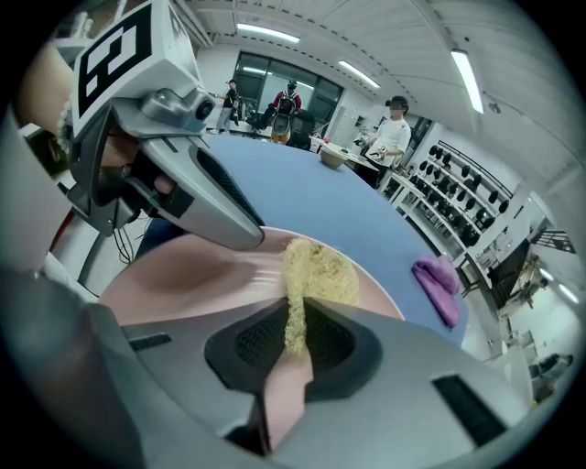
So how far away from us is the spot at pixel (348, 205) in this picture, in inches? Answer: 11.9 in
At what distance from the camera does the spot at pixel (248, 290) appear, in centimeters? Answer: 11.3 cm
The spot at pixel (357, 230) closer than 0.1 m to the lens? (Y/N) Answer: N
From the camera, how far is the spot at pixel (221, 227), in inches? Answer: 3.3 in
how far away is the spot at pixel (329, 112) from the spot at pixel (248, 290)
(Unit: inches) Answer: 196.5 in
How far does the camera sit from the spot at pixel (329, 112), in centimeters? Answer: 339.8 cm
